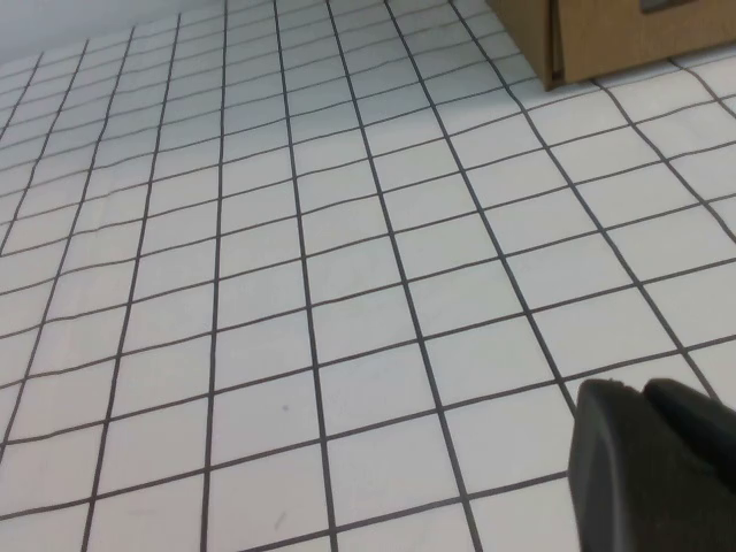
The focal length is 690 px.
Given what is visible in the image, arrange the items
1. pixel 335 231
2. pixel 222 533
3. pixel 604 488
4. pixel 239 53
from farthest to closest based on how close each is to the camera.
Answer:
pixel 239 53
pixel 335 231
pixel 222 533
pixel 604 488

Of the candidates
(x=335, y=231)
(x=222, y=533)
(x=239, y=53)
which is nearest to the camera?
(x=222, y=533)

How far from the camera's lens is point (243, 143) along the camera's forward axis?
45.5cm

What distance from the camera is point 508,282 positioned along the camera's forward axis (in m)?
0.312

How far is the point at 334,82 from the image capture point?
488mm

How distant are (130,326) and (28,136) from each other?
10.49 inches

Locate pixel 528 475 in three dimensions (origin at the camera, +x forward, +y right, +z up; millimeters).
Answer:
(242, 58, -66)

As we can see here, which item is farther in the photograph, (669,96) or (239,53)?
(239,53)

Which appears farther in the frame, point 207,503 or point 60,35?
point 60,35

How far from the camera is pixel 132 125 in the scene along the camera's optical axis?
19.94 inches

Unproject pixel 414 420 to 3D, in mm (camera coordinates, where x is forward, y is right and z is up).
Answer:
(269, 21, -52)

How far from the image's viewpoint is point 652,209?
0.325 meters

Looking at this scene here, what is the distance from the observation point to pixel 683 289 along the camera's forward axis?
0.287m

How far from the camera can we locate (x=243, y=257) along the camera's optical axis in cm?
36.7

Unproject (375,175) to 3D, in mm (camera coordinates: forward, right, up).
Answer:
(395, 8, 62)

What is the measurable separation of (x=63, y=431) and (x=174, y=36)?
0.423 meters

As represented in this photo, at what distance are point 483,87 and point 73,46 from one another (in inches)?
16.48

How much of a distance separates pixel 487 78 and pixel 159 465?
0.307 meters

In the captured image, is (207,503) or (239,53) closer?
(207,503)

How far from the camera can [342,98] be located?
18.44 inches

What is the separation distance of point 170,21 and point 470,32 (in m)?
0.301

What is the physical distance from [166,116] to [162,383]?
10.23 inches

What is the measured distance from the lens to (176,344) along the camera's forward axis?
0.329 meters
